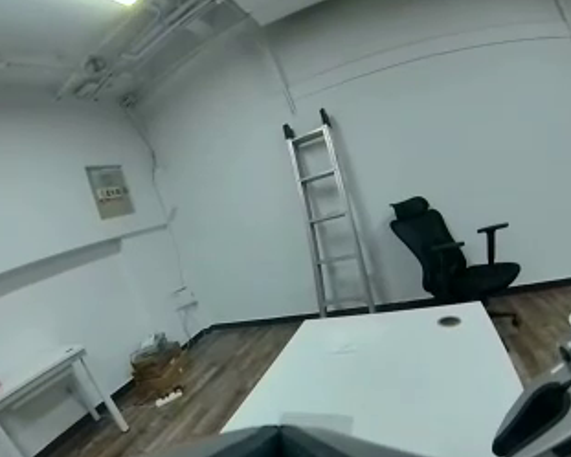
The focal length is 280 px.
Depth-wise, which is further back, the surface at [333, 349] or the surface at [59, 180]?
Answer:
the surface at [59, 180]
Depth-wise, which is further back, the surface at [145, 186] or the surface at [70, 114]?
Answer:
the surface at [145, 186]
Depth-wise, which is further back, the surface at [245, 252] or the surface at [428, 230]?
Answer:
the surface at [245, 252]
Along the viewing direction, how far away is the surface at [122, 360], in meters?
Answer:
roughly 1.90 m
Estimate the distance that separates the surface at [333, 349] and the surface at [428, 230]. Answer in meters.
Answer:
roughly 1.49 m
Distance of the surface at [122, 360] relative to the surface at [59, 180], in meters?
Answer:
roughly 1.56 m
